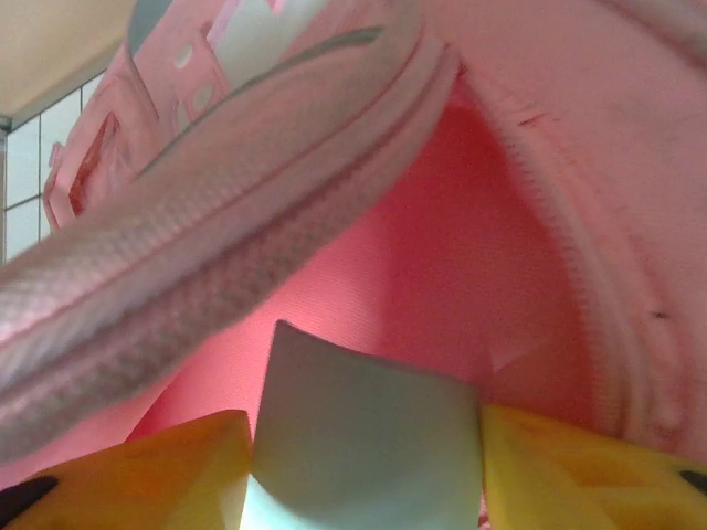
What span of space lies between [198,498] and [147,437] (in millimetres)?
19

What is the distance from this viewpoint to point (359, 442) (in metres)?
0.081

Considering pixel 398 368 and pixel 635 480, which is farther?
pixel 398 368

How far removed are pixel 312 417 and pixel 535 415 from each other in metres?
0.042

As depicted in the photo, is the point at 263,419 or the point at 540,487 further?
the point at 263,419

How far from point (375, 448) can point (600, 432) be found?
0.146ft

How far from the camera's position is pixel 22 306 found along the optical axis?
0.198 ft

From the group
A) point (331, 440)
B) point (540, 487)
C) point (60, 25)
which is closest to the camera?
point (540, 487)

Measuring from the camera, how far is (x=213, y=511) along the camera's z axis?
69 millimetres

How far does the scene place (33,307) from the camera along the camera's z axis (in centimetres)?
6.1

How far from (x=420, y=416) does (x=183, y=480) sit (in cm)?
4.2

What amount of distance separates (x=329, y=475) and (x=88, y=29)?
0.491 metres

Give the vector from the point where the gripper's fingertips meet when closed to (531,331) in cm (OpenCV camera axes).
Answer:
(3.7, -2.1, 0.1)

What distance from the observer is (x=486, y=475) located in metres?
0.085

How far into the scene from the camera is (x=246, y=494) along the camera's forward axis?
0.088 meters

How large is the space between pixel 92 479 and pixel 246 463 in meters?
0.031

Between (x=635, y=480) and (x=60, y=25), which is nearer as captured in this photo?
(x=635, y=480)

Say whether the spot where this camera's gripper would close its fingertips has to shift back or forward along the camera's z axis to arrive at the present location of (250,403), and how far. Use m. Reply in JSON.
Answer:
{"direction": "forward", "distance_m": 0.044}

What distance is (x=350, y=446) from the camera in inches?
3.18

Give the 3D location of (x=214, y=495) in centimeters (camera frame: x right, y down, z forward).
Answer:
(-2.2, 3.7, 7.0)

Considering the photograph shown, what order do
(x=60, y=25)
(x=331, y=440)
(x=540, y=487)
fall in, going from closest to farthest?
(x=540, y=487), (x=331, y=440), (x=60, y=25)

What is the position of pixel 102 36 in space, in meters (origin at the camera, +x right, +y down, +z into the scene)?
(-0.243, -0.225, 0.418)

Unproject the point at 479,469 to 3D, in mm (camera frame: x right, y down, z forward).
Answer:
(25, 39, 85)

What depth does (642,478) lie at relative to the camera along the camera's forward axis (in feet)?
0.201

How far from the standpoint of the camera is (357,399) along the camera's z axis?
81mm

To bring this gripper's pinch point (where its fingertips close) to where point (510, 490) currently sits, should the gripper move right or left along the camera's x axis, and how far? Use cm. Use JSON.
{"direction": "right", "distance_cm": 2.4}

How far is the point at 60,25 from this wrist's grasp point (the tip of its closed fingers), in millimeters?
496
